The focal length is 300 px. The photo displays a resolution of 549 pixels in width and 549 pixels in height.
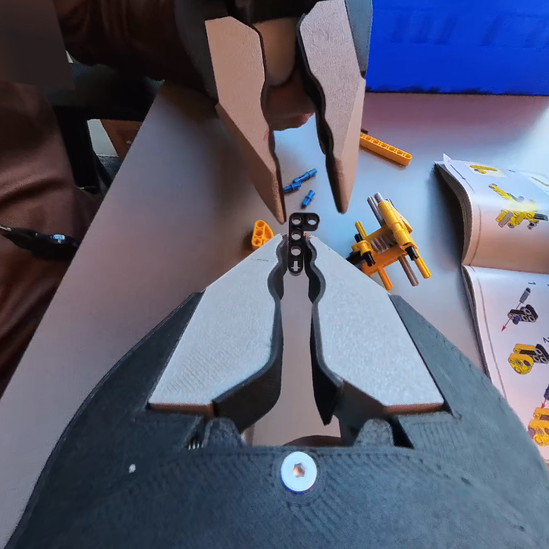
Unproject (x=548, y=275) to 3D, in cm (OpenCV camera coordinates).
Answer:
(20.2, 0.1, 20.6)

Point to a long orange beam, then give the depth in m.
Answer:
(385,150), 0.264 m

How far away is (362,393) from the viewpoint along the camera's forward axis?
6.6 centimetres

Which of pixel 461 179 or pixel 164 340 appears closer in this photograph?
pixel 164 340

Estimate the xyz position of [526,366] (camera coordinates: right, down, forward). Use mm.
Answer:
(155, 57, 175)

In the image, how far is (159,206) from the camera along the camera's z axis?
0.234 m

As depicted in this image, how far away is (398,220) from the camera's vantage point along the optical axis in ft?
0.591

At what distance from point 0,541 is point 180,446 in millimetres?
152

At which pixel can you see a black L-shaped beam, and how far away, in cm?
(303, 219), 14.8 cm

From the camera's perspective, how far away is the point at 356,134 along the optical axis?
143mm

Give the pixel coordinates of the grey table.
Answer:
[172,198]

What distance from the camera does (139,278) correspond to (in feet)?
0.670

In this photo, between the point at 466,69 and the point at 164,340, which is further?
the point at 466,69

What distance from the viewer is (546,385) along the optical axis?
169 millimetres

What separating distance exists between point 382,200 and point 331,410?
0.489 feet

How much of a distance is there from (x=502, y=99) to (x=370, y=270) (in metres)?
0.309

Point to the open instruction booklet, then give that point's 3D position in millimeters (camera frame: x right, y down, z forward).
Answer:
[539, 334], at (173, 39, 184)

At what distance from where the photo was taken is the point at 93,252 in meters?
0.213

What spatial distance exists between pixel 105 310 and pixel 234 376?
0.153 m

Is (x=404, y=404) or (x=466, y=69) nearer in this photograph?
(x=404, y=404)

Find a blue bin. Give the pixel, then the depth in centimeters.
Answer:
[481,16], 25.0 centimeters

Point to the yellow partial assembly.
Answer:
(389, 245)

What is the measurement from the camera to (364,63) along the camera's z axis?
13.9 centimetres
